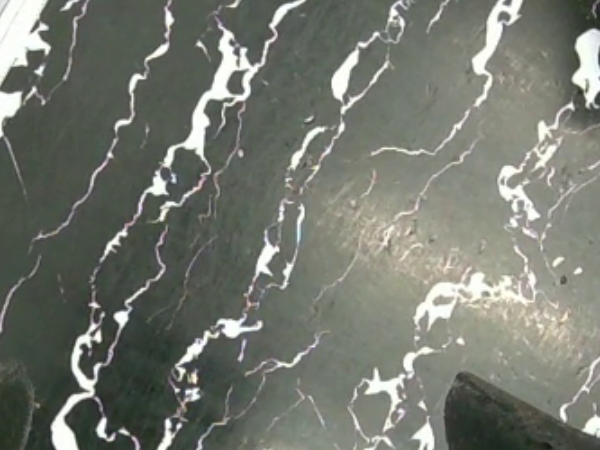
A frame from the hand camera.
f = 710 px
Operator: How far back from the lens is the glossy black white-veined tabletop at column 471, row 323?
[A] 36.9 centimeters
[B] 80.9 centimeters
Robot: [A] 36.9 centimeters
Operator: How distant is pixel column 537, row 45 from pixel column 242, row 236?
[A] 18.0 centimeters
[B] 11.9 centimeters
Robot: [A] 18.0 centimeters
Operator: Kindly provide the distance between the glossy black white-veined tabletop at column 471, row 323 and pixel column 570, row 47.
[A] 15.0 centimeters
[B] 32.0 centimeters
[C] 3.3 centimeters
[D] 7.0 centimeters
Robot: [A] 15.0 centimeters
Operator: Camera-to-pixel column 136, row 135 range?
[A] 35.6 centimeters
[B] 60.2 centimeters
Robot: [A] 35.6 centimeters
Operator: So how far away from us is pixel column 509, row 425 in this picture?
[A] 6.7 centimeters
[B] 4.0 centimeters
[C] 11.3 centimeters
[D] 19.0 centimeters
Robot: [C] 11.3 centimeters
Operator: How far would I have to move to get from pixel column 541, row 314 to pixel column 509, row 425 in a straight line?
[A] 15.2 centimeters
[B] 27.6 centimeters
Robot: [B] 27.6 centimeters
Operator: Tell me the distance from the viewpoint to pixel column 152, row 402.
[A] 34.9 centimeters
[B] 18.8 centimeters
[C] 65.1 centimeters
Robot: [A] 34.9 centimeters
